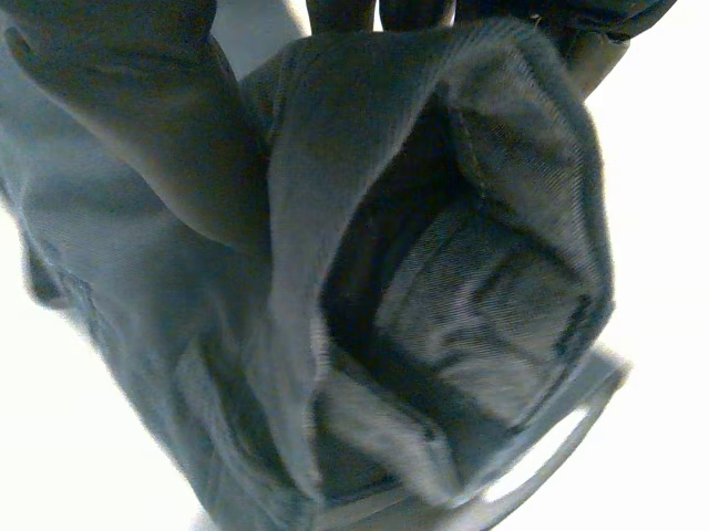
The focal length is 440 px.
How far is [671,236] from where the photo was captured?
22.17 inches

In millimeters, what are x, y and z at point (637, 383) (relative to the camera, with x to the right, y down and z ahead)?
(400, 170, 602)

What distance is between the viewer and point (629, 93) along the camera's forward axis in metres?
0.569

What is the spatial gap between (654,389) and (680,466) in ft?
0.387

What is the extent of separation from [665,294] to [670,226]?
91 millimetres

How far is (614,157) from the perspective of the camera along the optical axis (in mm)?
587

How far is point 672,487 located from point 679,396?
158 mm

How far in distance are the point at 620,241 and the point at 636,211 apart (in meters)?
0.044

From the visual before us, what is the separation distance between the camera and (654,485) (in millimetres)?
458

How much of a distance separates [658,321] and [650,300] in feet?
0.098

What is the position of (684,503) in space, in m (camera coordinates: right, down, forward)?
(0.349, 0.254, 0.454)

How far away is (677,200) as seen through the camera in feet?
1.825

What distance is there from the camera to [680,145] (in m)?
0.548

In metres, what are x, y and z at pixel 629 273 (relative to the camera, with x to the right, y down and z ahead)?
(0.382, 0.016, 0.592)

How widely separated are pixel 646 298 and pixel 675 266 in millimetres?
54

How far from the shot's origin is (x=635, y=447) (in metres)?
0.491

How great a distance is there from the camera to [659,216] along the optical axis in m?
0.568

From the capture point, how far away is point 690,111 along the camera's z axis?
1.767 ft
